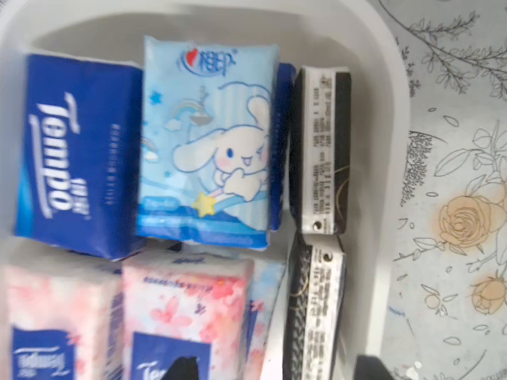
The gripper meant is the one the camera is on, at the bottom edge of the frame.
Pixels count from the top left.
Please say distance from gripper finger tip until the light blue packet near (x=209, y=84). Roughly is fine. Tell me briefly.
91 mm, roughly.

